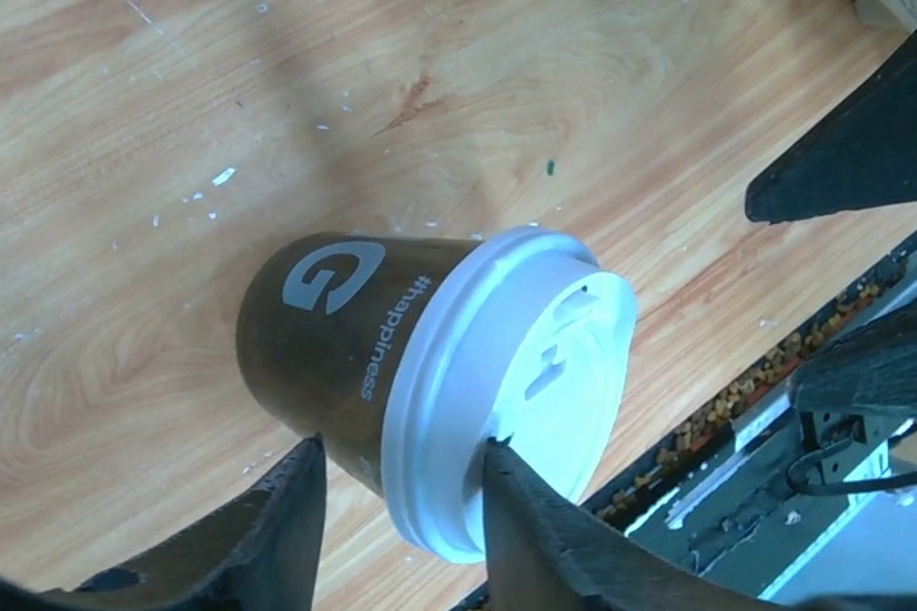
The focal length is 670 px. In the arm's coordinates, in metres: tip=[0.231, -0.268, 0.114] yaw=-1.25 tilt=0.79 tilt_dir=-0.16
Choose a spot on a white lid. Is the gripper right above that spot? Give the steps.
White lid: pixel (513, 367)
Spot straight below the gripper: (403, 452)
Offset right in the picture ~ 0.015 m
Offset up in the picture ~ 0.022 m
Picture right, in the arm's axes = (cos(yaw), sin(yaw)) = (cos(-1.25), sin(-1.25)) = (0.315, -0.949)
Picture up, in the arm's axes = (-sin(yaw), cos(yaw)) = (0.949, 0.315)
Move = offset right * picture right + offset up * picture up = 0.015 * (0.315, -0.949) + 0.022 * (0.949, 0.315) = (0.026, -0.007) m
Goal = tip + move = (0.231, -0.268) + (0.026, -0.007) = (0.257, -0.275) m
Distance to move = sqrt(0.026**2 + (-0.007)**2) = 0.027 m
Lined up (within 0.02 m)? 0.027 >= 0.02, so no
